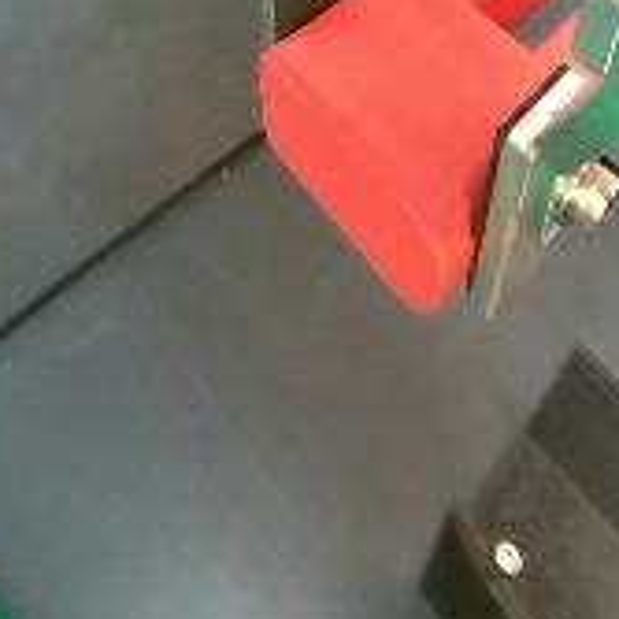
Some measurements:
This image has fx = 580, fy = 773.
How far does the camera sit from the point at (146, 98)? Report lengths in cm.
33 cm
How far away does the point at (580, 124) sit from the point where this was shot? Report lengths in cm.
10 cm
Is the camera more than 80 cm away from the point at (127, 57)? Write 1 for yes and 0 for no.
0
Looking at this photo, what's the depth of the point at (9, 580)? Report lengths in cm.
26 cm
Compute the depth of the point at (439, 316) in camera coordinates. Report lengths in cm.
31 cm
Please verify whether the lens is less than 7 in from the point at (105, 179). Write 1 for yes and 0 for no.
0
